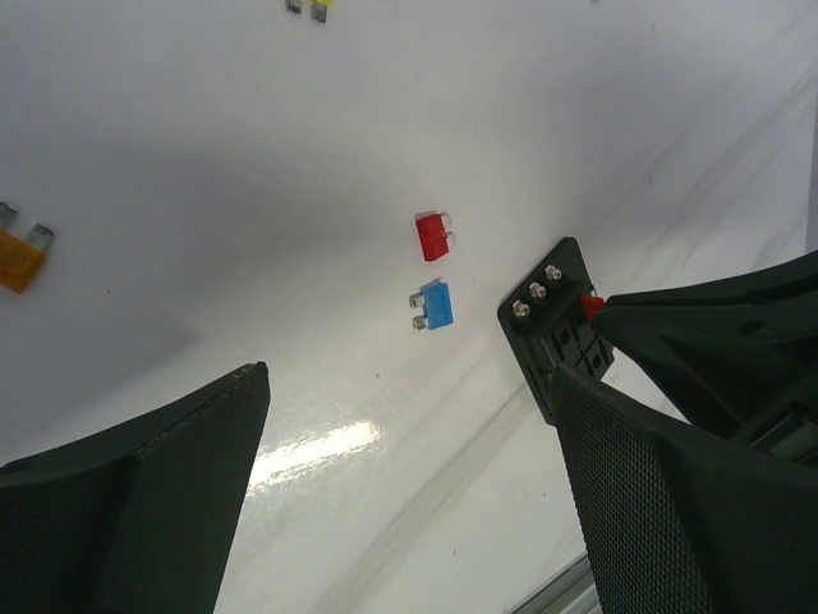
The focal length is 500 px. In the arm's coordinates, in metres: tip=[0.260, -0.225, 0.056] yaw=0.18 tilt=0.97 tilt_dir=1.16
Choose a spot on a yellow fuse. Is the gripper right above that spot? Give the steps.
Yellow fuse: at (21, 256)
Where the gripper would land: (309, 344)
Gap right in the image ≈ -0.084 m
Gap up in the image ≈ 0.034 m
Image right, in the arm's axes = (cos(yaw), sin(yaw)) = (cos(0.18), sin(0.18)) = (0.984, 0.179)
Image up, in the arm's axes = (-sin(yaw), cos(yaw)) = (-0.179, 0.984)
Move = gap right × image right + gap up × image up = -0.084 × (0.984, 0.179) + 0.034 × (-0.179, 0.984) = (-0.089, 0.018) m
New position = tip + move = (0.260, -0.225) + (-0.089, 0.018) = (0.171, -0.207) m
Distance to move = √((-0.089)² + 0.018²) = 0.091 m
Lined up (within 0.02 m)? 0.091 ≥ 0.02, so no
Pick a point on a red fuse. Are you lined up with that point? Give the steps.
Red fuse: at (436, 233)
Where the gripper would land: (309, 344)
Gap right in the image ≈ 0.059 m
Gap up in the image ≈ 0.042 m
Image right, in the arm's axes = (cos(yaw), sin(yaw)) = (cos(0.18), sin(0.18)) = (0.984, 0.179)
Image up, in the arm's axes = (-sin(yaw), cos(yaw)) = (-0.179, 0.984)
Move = gap right × image right + gap up × image up = 0.059 × (0.984, 0.179) + 0.042 × (-0.179, 0.984) = (0.051, 0.052) m
New position = tip + move = (0.260, -0.225) + (0.051, 0.052) = (0.311, -0.173) m
Distance to move = √(0.051² + 0.052²) = 0.073 m
Lined up (within 0.02 m)? 0.073 ≥ 0.02, so no
